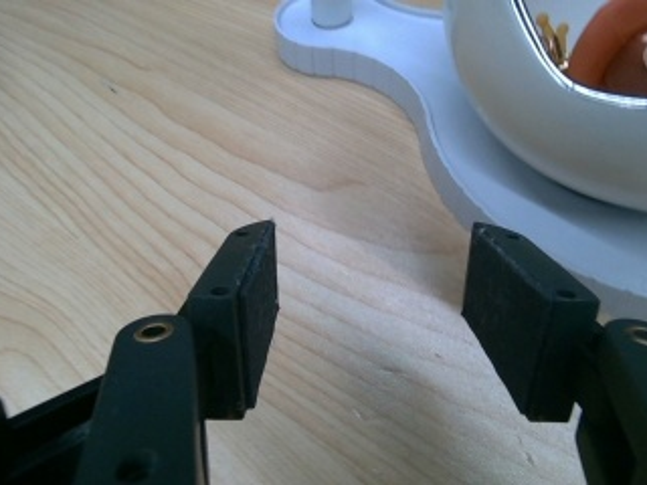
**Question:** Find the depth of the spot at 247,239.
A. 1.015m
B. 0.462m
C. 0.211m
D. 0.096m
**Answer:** D

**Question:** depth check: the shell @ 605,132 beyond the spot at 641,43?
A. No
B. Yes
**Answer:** A

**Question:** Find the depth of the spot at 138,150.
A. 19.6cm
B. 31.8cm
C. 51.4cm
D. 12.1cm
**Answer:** A

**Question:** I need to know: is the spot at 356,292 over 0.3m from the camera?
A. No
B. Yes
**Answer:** A

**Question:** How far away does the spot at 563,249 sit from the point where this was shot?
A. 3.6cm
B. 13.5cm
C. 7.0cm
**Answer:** B

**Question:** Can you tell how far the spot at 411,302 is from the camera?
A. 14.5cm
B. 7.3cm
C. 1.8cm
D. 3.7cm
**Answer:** A

